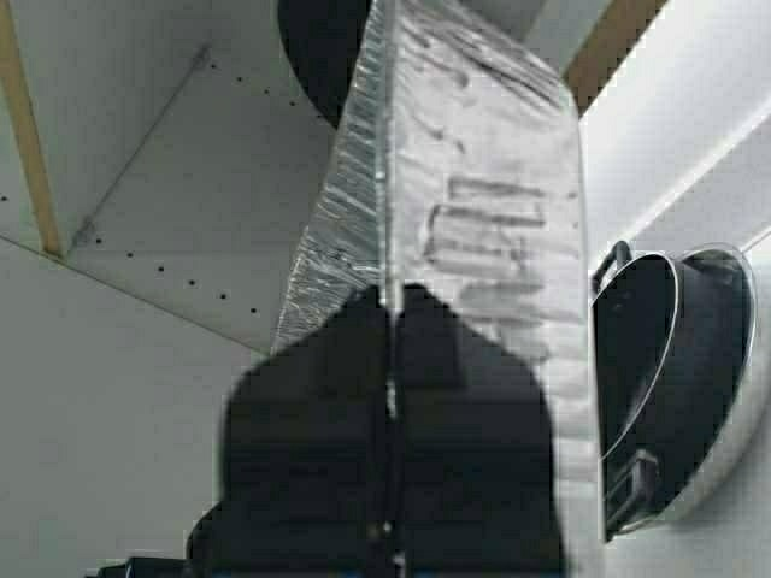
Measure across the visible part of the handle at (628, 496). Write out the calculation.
Physical size ≈ 3.1 cm
Opposite edges: (613, 483), (643, 509)
Size in pixels = √((643 - 613)² + (509 - 483)²) = 40 px
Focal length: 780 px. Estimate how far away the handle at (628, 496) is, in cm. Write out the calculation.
Distance = focal length · physical size / size in pixels = 780 · 3.1 / 40 = 60.5 cm
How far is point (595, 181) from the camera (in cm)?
85.7
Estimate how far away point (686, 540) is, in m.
0.665
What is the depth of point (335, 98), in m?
0.820
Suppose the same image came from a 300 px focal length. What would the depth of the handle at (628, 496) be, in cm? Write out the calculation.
Distance = focal length · physical size / size in pixels = 300 · 3.1 / 40 = 23.2 cm
